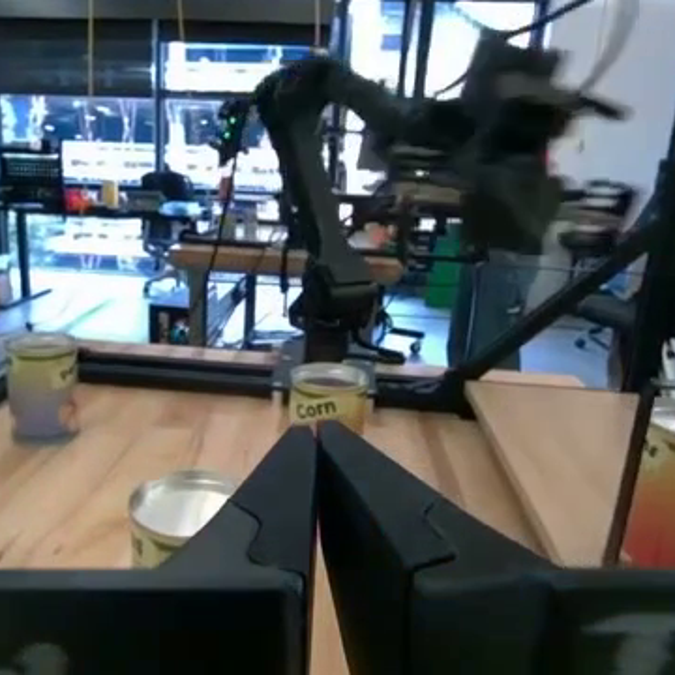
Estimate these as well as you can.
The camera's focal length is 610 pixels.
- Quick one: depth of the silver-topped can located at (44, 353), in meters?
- 0.568 m
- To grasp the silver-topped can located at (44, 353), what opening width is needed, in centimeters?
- 6.0 cm
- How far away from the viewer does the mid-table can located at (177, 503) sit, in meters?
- 0.317 m
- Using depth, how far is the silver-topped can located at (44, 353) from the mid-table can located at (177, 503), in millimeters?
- 304 mm
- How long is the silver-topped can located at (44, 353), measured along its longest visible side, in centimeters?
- 10.3 cm
